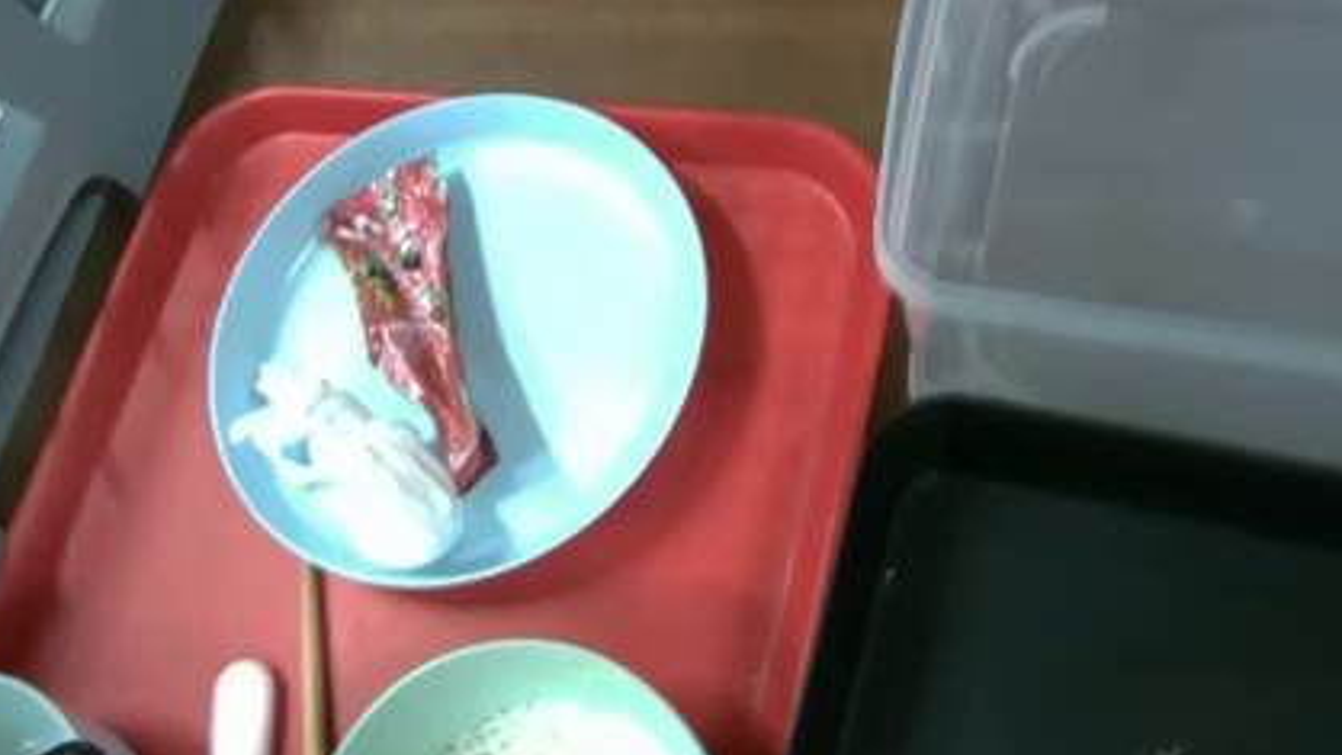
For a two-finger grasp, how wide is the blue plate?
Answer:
Roughly 0.184 m.
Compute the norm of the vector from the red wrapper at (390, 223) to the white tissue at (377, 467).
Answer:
Roughly 0.098 m.
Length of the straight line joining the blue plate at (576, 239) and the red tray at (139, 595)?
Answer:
Roughly 0.206 m.
